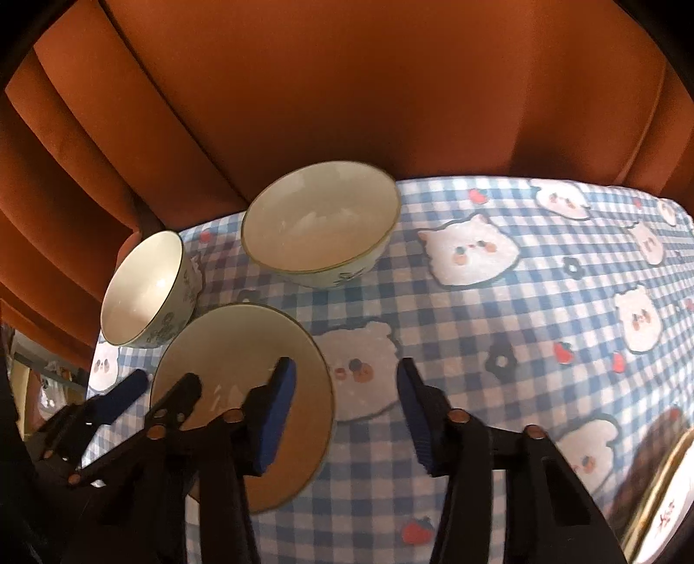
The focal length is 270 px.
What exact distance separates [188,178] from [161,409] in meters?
0.267

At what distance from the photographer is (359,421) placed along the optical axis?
0.586 feet

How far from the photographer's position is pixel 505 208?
0.252 meters

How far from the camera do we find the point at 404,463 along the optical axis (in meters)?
0.158

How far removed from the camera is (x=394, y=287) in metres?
0.227

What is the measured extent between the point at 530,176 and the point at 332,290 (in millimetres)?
306

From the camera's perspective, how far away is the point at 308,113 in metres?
0.212

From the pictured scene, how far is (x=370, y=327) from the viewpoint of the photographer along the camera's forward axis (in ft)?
0.701

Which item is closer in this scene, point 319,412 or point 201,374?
point 319,412

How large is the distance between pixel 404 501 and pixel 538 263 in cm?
24.0

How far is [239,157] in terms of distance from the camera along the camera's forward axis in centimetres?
24.8

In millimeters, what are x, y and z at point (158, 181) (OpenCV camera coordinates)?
(-215, -135, 231)

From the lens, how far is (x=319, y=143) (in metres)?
0.246

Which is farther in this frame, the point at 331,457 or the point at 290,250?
the point at 290,250

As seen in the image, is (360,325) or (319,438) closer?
(319,438)

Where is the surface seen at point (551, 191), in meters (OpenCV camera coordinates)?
(0.267, -0.137, 0.248)

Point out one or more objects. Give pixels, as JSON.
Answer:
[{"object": "flowered plate", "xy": [664, 508]}]

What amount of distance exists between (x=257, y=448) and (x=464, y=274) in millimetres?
213
